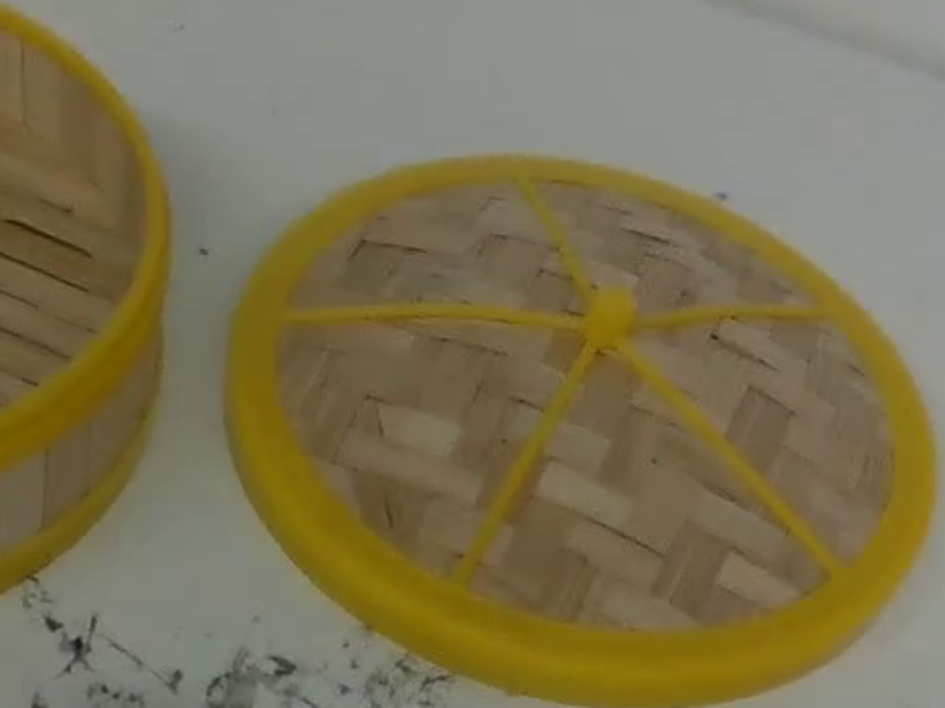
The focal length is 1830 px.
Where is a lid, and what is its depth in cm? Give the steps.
Position in the image: (585, 435)
Edges: (235, 319), (916, 546)
Apparent span = √((916 - 235)² + (546 - 319)²) = 718 px
Real span ≈ 21.4 cm
Depth = focal length × real span / apparent span = 1830 × 21.4 / 718 = 54.5 cm
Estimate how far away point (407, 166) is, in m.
0.623
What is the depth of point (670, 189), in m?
0.634
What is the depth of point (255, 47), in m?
0.683
